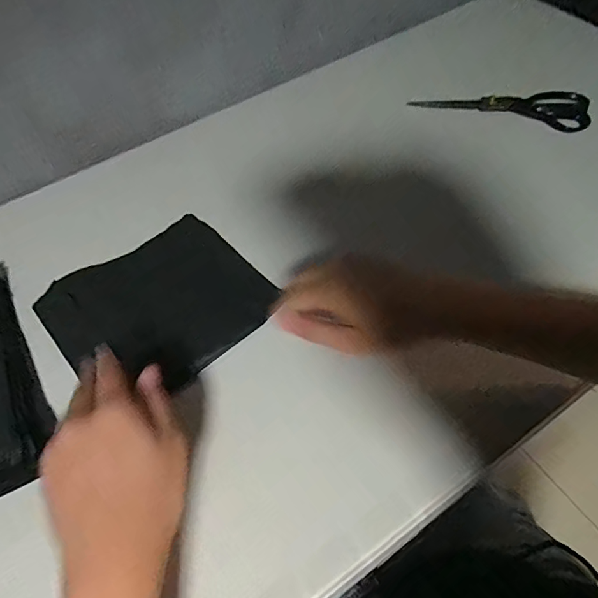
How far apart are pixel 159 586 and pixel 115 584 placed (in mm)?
25

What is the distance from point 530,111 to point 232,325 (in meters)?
0.526

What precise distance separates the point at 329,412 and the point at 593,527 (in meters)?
0.970

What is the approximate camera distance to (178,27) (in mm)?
615

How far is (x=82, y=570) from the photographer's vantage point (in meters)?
0.252

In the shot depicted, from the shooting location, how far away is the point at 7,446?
0.394 metres

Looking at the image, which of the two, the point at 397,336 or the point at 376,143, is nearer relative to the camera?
the point at 397,336

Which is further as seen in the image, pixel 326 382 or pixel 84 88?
pixel 84 88

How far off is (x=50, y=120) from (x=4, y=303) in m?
0.243

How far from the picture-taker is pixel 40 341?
48.2cm

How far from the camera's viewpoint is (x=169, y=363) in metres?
0.455

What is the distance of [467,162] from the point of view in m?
0.713

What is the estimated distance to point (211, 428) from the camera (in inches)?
16.90

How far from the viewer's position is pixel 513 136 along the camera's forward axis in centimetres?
66.5

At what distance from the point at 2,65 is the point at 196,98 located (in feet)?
0.800

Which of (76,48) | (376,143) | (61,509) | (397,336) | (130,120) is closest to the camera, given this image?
(61,509)

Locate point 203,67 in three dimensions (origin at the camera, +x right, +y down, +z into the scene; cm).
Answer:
(-14.0, -33.8, 65.6)

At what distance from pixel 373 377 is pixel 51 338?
34.4 cm

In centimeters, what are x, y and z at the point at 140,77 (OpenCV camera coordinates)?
(-21.7, -30.4, 61.5)

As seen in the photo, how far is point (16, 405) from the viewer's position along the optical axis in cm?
42.2

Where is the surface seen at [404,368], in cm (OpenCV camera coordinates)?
(9.9, 6.5, 42.0)

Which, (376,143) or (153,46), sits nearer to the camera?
(153,46)

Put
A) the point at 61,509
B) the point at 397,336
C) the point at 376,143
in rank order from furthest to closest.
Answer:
the point at 376,143
the point at 397,336
the point at 61,509
